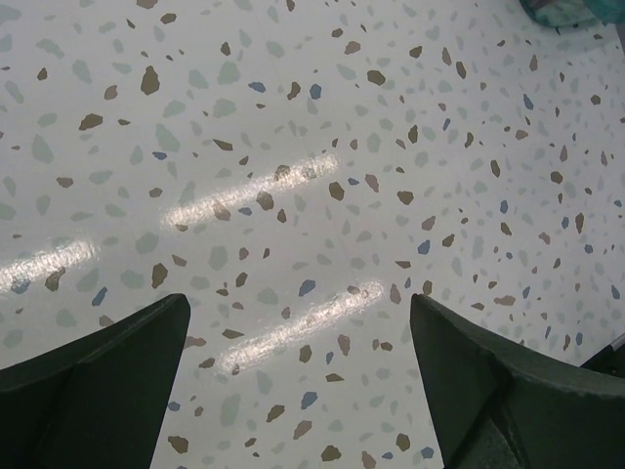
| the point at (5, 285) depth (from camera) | 27.7 centimetres |
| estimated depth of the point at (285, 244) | 35.1 centimetres |
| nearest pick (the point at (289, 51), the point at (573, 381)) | the point at (573, 381) |
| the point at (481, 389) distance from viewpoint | 8.5 centimetres |
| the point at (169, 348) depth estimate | 12.8 centimetres |
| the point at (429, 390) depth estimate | 12.4 centimetres |
